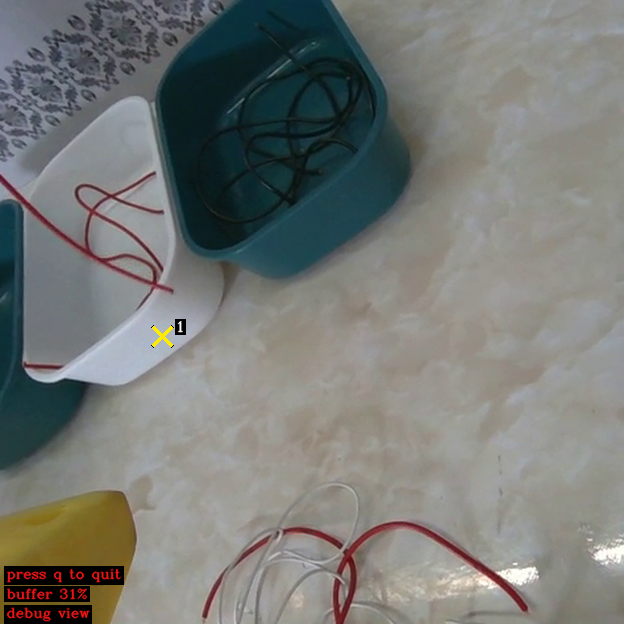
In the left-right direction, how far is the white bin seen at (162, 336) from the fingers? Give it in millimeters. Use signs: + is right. -159
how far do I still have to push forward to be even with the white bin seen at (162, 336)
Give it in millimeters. 262
